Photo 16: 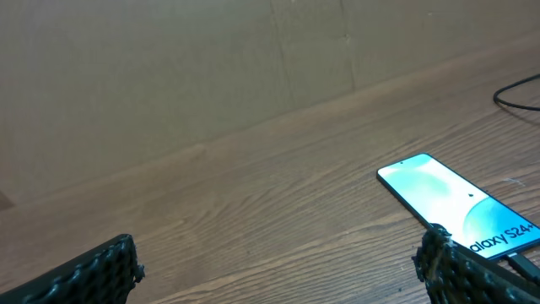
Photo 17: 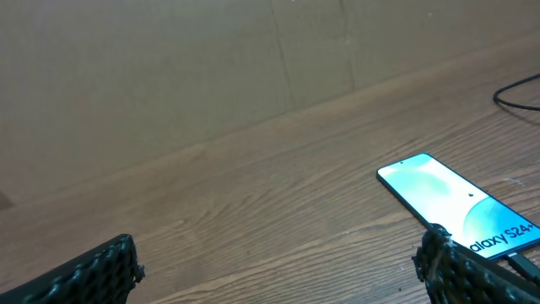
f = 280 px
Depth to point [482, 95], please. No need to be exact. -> Around 468 millimetres
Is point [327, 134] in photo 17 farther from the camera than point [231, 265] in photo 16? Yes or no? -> Yes
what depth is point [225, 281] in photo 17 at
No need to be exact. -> Around 290 millimetres
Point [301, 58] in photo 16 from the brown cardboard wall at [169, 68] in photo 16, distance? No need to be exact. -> Around 274 millimetres
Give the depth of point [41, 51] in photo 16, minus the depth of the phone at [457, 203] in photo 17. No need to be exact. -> 213 millimetres
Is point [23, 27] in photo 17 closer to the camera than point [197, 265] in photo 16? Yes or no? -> No
